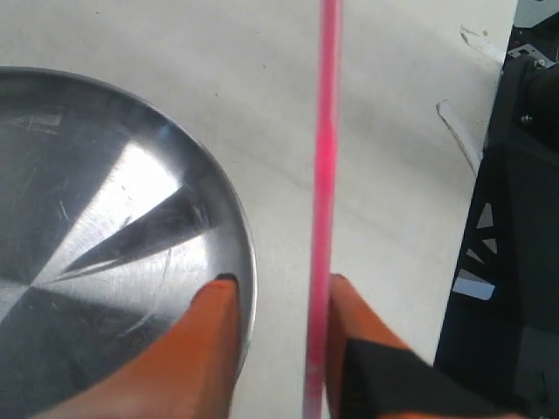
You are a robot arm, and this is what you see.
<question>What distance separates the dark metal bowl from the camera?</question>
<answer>The dark metal bowl appears at a camera distance of 0.267 metres.</answer>
